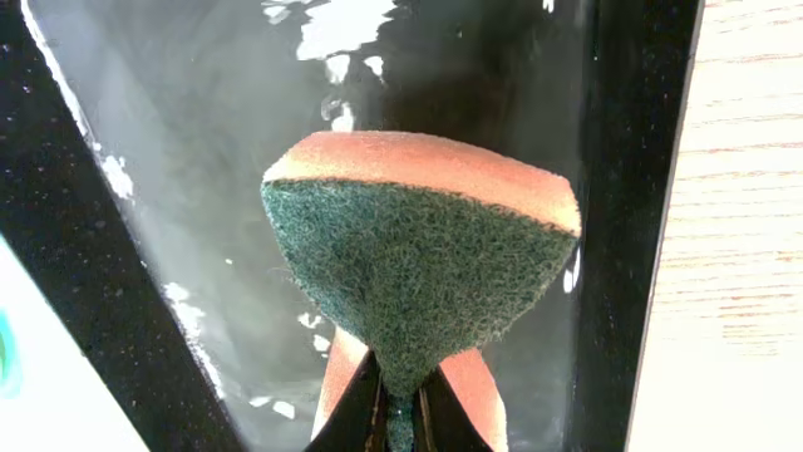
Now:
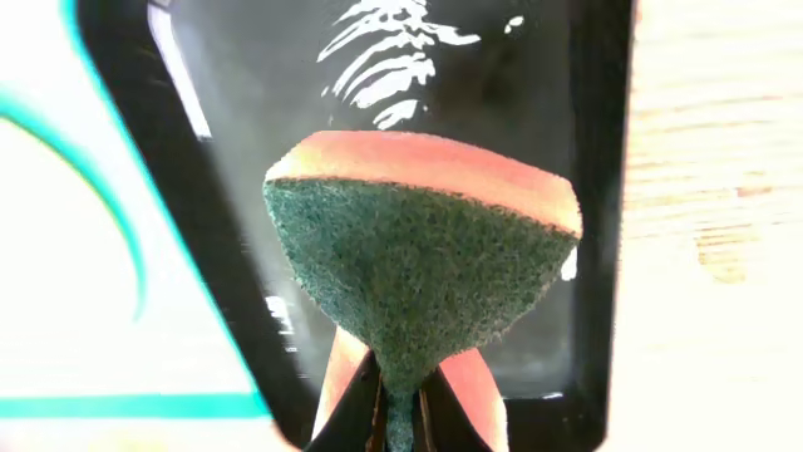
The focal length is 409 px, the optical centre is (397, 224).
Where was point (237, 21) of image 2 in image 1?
[144, 10]
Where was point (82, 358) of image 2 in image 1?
out of view
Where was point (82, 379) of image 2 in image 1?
out of view
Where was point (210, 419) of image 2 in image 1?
out of view
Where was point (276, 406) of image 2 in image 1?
out of view
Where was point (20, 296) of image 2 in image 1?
out of view
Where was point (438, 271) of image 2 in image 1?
on the gripper
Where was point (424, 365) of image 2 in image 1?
on the gripper
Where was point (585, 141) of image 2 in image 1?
[600, 189]
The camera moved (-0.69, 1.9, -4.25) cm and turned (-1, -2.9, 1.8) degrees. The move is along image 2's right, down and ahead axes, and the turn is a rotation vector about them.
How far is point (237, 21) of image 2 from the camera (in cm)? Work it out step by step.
Same point in image 1: (144, 10)
Lens distortion: small
Corrected for the turn = (144, 10) rotated by (1, 2.9, -1.8) degrees = (163, 15)
Shift in x = 163 - 237 = -74 px
Pixels from centre = 163 - 397 = -234 px
Depth = (focal length * move right - pixels from centre * move ahead) / shift = (409 * (-0.69) - (-234) * (-4.25)) / (-74) = (-282.21 - 994.5) / (-74) = -1276.71 / (-74) = 17.3 cm
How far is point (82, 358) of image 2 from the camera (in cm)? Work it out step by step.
Same point in image 1: out of view, so can't triangulate
Estimated depth ≈ 29.9 cm
